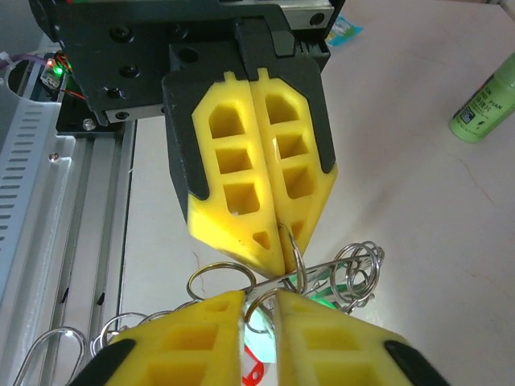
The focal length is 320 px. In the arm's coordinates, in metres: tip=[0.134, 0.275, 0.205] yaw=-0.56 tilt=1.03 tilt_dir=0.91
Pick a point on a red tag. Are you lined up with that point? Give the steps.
Red tag: at (256, 371)
Going straight down, the gripper lands at: (221, 356)
Error right in the image: about 0.027 m
Error up in the image: about -0.010 m
Image right, in the arm's axes = (cos(yaw), sin(yaw)) = (cos(-0.56), sin(-0.56)) = (0.847, -0.531)
Image up, in the arm's axes = (-sin(yaw), cos(yaw)) = (0.531, 0.847)
Move = error right * image right + error up * image up = 0.027 * (0.847, -0.531) + (-0.010) * (0.531, 0.847) = (0.018, -0.023) m
Goal = tip + move = (0.134, 0.275) + (0.018, -0.023) = (0.152, 0.252) m
Distance to move = sqrt(0.018^2 + (-0.023)^2) = 0.029 m
Lined up (within 0.02 m)? 0.029 >= 0.02, so no
